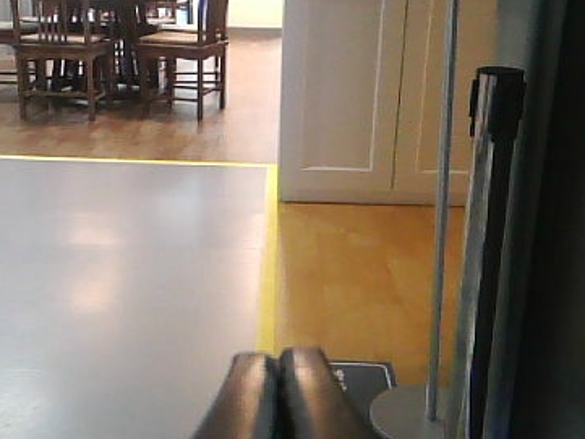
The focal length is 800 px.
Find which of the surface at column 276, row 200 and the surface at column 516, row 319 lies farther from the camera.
surface at column 276, row 200
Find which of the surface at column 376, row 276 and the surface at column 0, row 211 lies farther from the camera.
surface at column 0, row 211
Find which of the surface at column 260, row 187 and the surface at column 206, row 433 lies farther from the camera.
surface at column 260, row 187
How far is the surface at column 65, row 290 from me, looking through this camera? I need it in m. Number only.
2.54
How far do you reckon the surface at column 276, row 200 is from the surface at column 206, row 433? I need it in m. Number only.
3.42
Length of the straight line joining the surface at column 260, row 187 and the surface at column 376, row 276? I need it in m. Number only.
1.10
